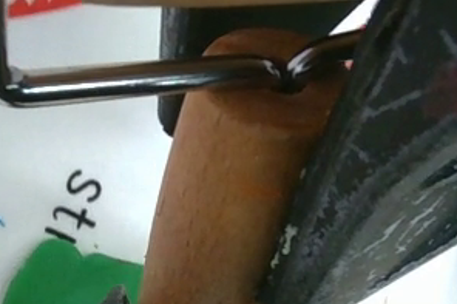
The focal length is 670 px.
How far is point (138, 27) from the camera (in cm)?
22.2
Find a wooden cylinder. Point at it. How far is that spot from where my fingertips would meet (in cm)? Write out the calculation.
Where the fingertips would meet: pixel (203, 296), depth: about 14.9 cm
Wooden cylinder: pixel (249, 128), depth: about 7.7 cm
Ahead = object depth - fingertip depth = 7.7 - 14.9 = -7.2 cm
Right of the fingertips: about 0.5 cm
Down from the fingertips: about -2.9 cm
Total distance = sqrt(ahead^2 + right^2 + down^2) = sqrt((-7.2)^2 + 0.5^2 + (-2.9)^2) = 7.8 cm
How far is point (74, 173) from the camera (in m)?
0.214
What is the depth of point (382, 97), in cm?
6.0
